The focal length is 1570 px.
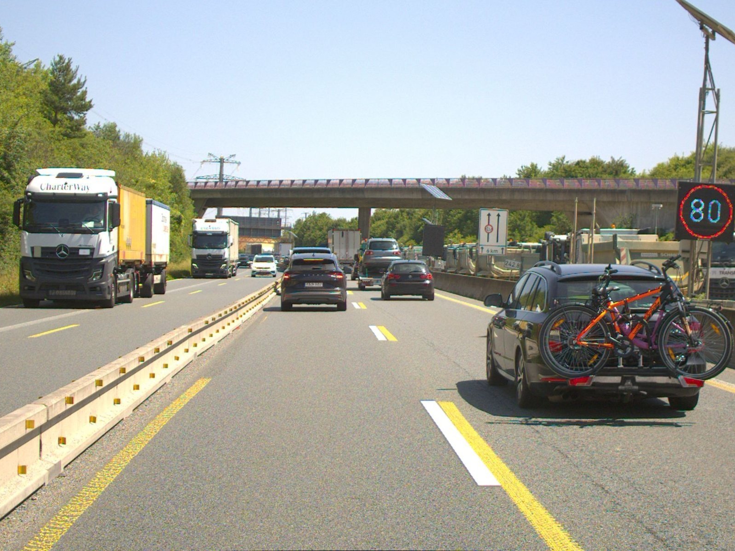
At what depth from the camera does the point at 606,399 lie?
13892 mm

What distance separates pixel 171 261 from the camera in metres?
56.7

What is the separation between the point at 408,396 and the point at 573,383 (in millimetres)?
3080

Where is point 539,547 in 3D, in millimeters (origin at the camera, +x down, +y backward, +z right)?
(1418, -8276, 904)

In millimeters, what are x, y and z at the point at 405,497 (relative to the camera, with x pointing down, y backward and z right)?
(1378, -9833, 241)

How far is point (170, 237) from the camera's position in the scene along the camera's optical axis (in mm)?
55895

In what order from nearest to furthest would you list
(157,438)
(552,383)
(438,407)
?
(157,438) < (552,383) < (438,407)

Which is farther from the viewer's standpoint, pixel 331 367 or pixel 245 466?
pixel 331 367

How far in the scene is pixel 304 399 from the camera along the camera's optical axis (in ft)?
53.6

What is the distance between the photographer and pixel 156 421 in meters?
14.1

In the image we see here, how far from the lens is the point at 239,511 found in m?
9.31

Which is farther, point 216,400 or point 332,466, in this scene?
point 216,400

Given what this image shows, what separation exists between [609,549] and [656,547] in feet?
0.84

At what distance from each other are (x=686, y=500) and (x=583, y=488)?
0.68 meters

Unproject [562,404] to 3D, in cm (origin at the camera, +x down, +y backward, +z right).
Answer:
(122, -1495, 184)

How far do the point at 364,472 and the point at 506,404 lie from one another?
533cm

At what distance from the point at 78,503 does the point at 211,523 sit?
1.11m

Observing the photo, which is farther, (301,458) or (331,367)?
(331,367)

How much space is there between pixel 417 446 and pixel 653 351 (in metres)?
2.50

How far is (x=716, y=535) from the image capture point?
344 inches

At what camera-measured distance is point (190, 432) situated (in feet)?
43.5

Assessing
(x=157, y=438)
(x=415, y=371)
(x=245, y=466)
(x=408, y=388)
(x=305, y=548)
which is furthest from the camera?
(x=415, y=371)

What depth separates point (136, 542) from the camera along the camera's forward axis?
8.27m
